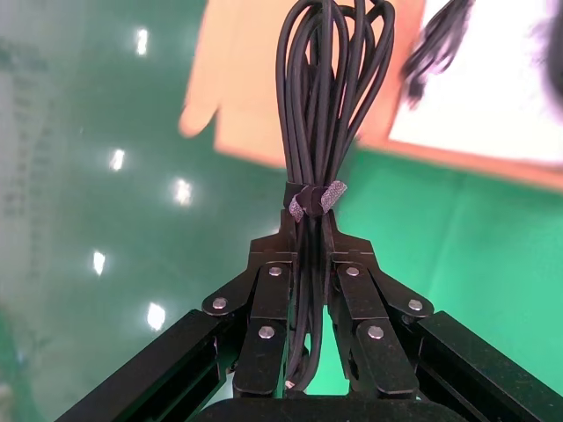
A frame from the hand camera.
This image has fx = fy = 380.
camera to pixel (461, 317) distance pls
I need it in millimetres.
321 mm
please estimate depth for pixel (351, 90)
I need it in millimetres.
149 mm
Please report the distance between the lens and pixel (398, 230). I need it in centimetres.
35.2 cm
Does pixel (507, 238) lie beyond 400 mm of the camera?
no
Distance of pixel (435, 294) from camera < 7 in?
no
